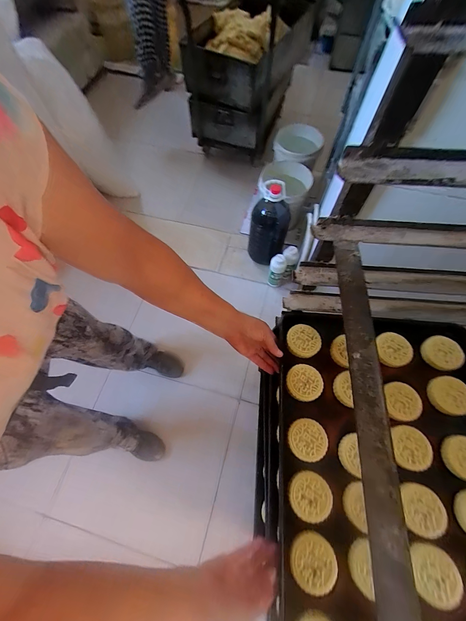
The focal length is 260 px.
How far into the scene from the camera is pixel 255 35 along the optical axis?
1346 millimetres

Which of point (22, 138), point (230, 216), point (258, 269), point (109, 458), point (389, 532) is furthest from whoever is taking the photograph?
point (230, 216)

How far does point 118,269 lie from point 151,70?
1931 mm

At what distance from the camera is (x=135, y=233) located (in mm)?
324

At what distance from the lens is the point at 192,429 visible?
1090 mm

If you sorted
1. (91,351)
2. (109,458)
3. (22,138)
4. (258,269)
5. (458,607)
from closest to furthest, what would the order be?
(22,138) → (458,607) → (91,351) → (109,458) → (258,269)

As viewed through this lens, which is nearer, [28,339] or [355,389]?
[355,389]

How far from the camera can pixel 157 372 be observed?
3.854ft

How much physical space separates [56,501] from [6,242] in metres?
1.011

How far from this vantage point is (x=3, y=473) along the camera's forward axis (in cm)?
82.3

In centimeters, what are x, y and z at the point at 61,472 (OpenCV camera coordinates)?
(-60.6, 57.2, 89.7)

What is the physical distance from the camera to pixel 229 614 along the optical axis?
11.62 inches

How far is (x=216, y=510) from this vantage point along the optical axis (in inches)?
35.95

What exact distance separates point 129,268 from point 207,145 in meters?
1.632

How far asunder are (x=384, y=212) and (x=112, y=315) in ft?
2.893

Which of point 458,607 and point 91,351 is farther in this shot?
point 91,351

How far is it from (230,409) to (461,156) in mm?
1058

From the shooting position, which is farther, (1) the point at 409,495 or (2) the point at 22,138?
(1) the point at 409,495

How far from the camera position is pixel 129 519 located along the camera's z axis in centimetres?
86.3

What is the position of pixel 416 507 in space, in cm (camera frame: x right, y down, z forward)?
(30.2, 32.6, 43.4)

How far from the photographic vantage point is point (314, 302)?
1.704 ft

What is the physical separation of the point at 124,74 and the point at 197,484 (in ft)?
8.725

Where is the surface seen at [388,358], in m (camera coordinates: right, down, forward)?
(0.318, 0.101, 0.548)
